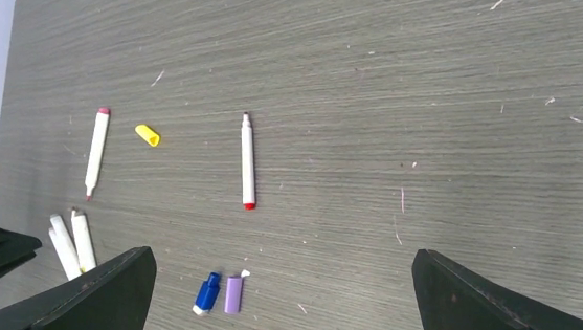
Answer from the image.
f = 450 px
Operator: is point (187, 68) nearer to camera compared to point (579, 196)
Yes or no?
Robot: no
Operator: Point (219, 209) is how far from the camera? Tell me briefly.
Robot: Looks like 40.9 cm.
Operator: For point (456, 292) and point (577, 190), which is farther from the camera? Answer in a sentence.
Robot: Point (577, 190) is the farther one.
Operator: Which is nearer to the camera, would you say: point (86, 287) or point (193, 37)? Tell me briefly.
Robot: point (86, 287)
Operator: Please give distance of point (219, 209) from point (193, 37). Tell me briefly.
Robot: About 18.0 cm, straight-line.
Operator: how far between point (456, 292) and point (579, 196)
Tell me briefly.
Robot: approx 17.9 cm
Operator: Give the 3D distance separating point (86, 287) and point (187, 68). Tell me briefly.
Robot: Looks like 38.8 cm.
